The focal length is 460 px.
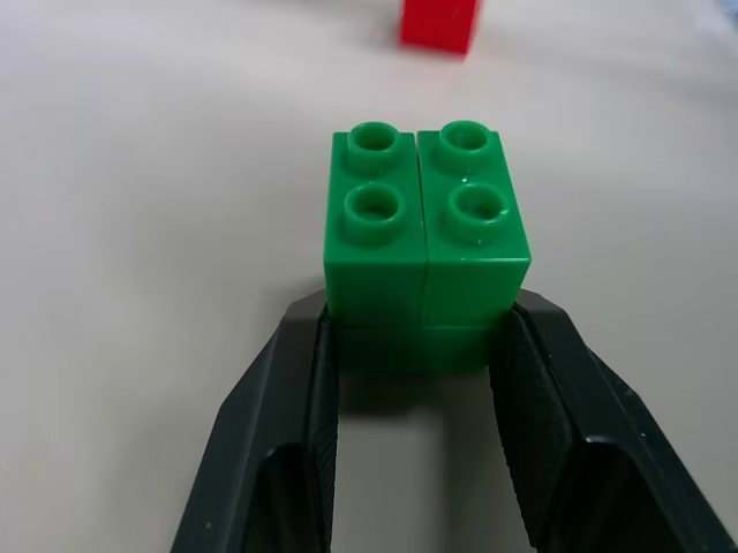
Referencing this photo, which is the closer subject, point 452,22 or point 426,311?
point 426,311

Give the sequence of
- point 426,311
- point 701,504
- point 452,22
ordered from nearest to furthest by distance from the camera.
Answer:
point 701,504
point 426,311
point 452,22

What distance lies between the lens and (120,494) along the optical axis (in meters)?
0.08

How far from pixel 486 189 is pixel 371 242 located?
0.071 ft

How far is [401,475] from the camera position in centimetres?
8.2

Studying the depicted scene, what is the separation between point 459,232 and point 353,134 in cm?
3.0

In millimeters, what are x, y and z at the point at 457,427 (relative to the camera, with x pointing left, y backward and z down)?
(-17, -86, 29)

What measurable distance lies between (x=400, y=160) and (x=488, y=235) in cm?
2.5

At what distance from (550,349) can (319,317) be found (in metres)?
0.04

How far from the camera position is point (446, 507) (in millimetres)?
79

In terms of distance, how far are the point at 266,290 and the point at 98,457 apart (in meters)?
0.05

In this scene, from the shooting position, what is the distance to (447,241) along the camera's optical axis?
0.07 meters

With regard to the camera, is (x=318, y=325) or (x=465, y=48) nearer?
(x=318, y=325)

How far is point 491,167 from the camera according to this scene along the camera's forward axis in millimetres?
85

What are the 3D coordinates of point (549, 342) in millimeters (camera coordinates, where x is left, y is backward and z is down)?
(-29, -74, 11)

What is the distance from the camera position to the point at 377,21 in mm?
223

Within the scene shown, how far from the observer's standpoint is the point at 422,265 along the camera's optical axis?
0.235 feet

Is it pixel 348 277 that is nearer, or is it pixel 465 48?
pixel 348 277

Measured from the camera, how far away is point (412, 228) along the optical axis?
2.96 inches

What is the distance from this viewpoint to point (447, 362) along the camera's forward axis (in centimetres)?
9.0

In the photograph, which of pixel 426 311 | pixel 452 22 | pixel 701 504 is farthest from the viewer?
pixel 452 22

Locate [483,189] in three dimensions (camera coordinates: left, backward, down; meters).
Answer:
(-0.019, -0.077, -0.015)
